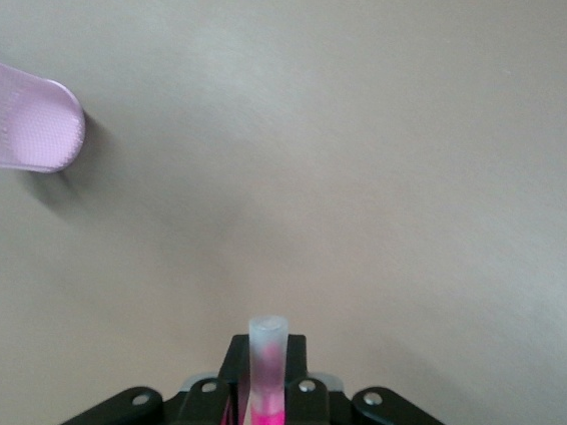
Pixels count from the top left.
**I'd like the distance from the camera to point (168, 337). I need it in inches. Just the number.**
13.4

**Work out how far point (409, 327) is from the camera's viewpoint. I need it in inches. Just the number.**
11.6

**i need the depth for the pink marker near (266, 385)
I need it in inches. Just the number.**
5.7

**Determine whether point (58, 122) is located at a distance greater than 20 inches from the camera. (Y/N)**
N

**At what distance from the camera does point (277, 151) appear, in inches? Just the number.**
12.3

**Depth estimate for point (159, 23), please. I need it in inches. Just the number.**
13.0

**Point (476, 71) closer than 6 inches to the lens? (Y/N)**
N

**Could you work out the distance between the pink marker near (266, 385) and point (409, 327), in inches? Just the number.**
7.3

